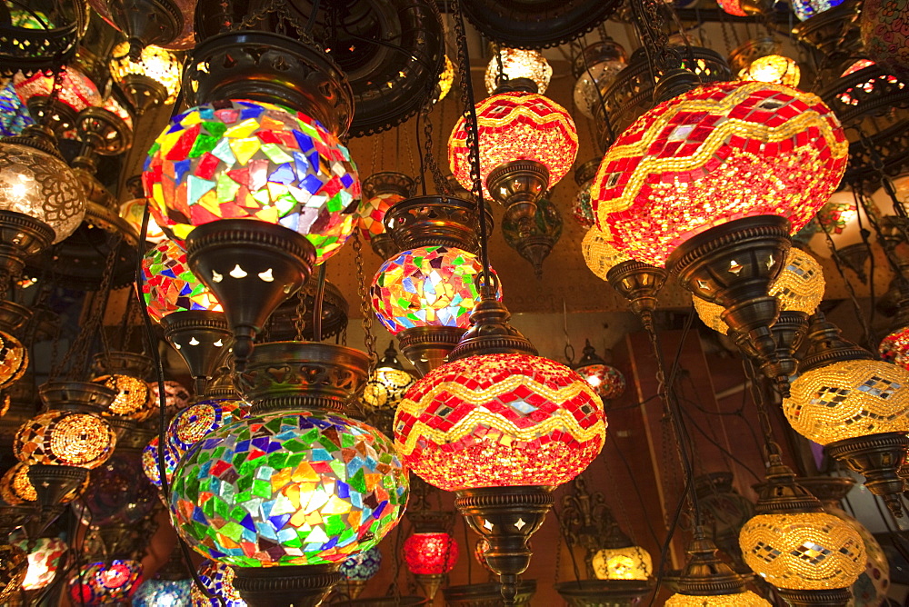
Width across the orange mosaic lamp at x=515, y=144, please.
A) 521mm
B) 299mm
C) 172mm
C
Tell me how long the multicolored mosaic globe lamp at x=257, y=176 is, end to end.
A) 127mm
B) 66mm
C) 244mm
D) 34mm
C
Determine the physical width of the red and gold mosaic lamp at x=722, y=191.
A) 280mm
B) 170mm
B
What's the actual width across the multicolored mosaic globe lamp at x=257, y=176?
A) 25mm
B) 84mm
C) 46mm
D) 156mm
D
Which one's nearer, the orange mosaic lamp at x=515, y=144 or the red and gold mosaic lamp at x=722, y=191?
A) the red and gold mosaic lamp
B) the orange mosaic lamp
A
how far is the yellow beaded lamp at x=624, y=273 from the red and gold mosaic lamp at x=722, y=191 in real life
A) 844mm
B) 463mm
B
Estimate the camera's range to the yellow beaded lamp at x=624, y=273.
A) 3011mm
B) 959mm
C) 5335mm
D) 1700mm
B
